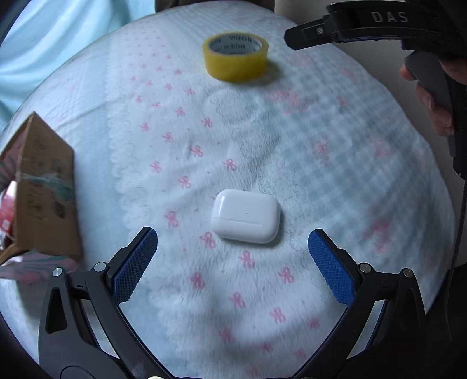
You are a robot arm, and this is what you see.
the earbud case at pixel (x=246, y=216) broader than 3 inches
no
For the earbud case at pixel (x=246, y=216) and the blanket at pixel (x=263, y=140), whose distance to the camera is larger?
blanket
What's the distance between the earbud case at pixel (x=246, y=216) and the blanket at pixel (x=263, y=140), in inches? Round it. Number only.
3
